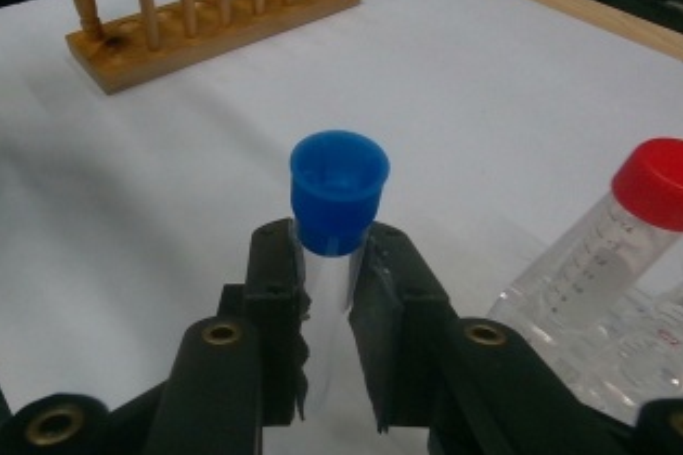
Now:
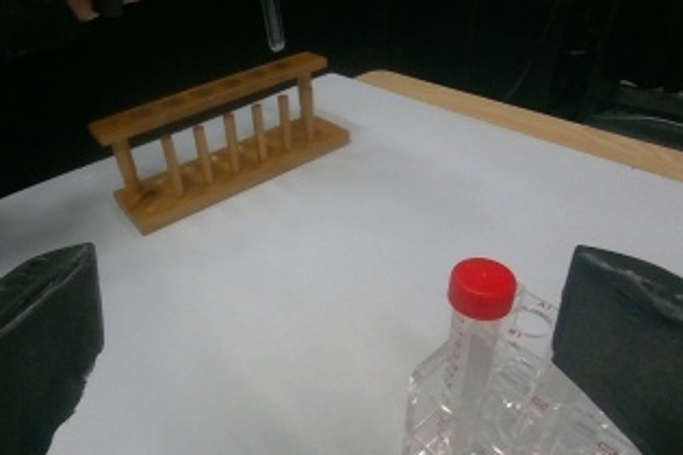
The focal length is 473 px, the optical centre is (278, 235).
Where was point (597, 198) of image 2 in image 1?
[645, 94]
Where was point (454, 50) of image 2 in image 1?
out of view
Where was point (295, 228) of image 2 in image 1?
[300, 101]
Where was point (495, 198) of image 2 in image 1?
[532, 84]
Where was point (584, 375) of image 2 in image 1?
on the gripper
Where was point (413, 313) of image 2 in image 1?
[444, 211]
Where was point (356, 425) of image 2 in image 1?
hidden
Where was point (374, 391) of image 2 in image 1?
hidden
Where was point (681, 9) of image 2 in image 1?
out of view
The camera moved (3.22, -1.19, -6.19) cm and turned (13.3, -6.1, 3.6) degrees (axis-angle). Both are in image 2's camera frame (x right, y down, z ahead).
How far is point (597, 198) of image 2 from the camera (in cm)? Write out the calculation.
Match in image 1: (645, 94)
Lens distortion: small
Corrected for the turn = (645, 94) rotated by (-13.3, 6.1, -3.6) degrees = (705, 175)
Shift in x = 705 − 597 = 108 px
Pixels from centre = 705 − 278 = 427 px
Depth = (focal length × move right − pixels from centre × move ahead) ÷ shift = (473 × 3.22 − 427 × (-6.19)) ÷ 108 = (1523.06 − (-2643.13)) ÷ 108 = 4166.19 ÷ 108 = 38.6 cm
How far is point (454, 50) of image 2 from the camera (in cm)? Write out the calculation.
Match in image 1: out of view, so can't triangulate
Depth ≈ 156.7 cm
